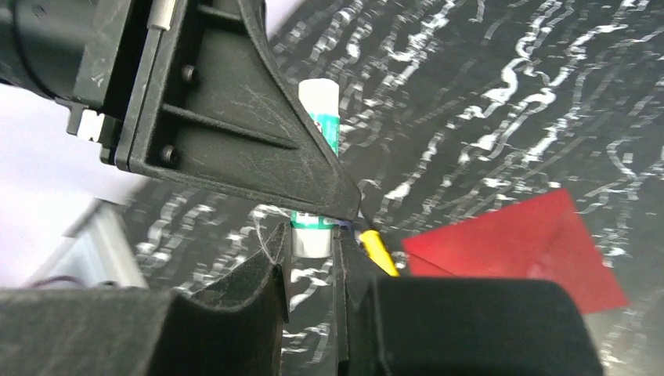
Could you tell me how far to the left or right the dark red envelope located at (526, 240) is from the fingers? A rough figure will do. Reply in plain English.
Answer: The sideways correction needed to align the end effector with the dark red envelope located at (526, 240) is 19 cm right.
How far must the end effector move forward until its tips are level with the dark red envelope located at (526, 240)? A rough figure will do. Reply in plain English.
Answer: Counting only the direction the gripper points, the dark red envelope located at (526, 240) is ahead of the jaw tips by 9 cm.
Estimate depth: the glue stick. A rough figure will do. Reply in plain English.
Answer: The range from the camera to the glue stick is 13 cm.
